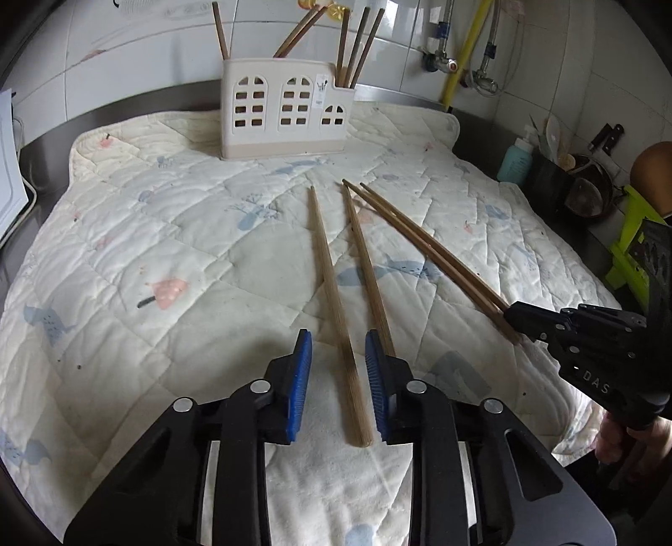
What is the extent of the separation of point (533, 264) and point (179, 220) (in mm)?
371

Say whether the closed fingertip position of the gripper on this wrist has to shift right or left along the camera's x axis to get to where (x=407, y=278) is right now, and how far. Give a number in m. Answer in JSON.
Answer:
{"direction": "right", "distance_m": 0.052}

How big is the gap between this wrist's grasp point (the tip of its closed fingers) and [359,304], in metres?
0.038

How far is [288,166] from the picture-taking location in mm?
307

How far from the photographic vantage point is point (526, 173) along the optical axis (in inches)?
17.09

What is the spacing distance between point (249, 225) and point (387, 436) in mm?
187

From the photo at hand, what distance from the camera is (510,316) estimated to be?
16.1 cm

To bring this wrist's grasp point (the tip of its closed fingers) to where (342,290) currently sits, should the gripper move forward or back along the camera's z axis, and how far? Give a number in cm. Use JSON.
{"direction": "forward", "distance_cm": 3.9}

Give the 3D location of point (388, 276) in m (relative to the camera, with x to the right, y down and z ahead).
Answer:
(0.036, 0.003, 0.187)

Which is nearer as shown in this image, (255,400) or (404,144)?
(255,400)

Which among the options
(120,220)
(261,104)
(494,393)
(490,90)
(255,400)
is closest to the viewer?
(255,400)

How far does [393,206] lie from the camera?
0.251 m

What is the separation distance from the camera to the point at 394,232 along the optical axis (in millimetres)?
228

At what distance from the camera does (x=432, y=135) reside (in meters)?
0.487

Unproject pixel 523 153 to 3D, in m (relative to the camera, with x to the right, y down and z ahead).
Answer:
(0.403, -0.260, 0.416)

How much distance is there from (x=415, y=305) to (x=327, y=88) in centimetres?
30.5

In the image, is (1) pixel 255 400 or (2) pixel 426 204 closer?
(1) pixel 255 400

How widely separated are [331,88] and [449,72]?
26.3 cm

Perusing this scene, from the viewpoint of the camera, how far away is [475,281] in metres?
0.189

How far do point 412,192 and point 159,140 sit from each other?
1.287ft

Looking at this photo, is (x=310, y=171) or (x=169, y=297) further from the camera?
(x=310, y=171)

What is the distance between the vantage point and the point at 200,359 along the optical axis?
118 millimetres

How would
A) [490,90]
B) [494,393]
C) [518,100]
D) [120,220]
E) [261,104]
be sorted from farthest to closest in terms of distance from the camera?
[518,100] → [490,90] → [261,104] → [120,220] → [494,393]

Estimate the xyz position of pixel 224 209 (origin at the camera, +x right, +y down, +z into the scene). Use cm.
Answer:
(-10.5, -5.7, 21.8)

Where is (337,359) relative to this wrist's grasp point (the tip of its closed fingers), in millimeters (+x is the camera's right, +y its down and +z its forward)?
(0, 12, 2)

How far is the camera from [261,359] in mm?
126

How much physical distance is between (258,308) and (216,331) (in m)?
0.029
